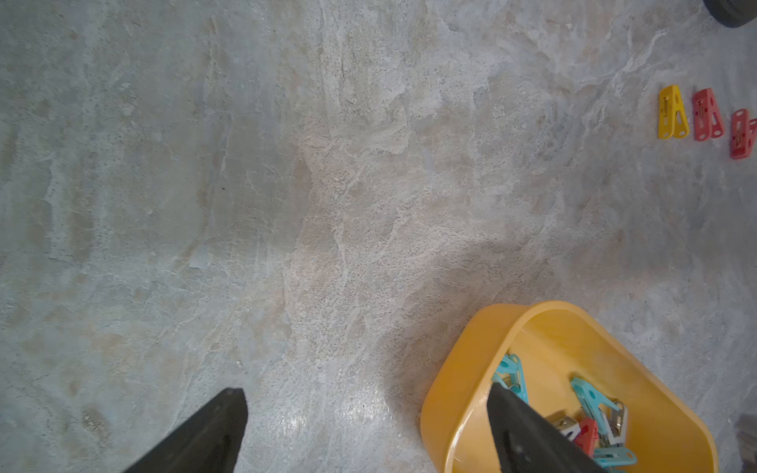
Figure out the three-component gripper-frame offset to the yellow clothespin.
right: 34.5 centimeters / up: 6.8 centimeters / forward: 26.3 centimeters

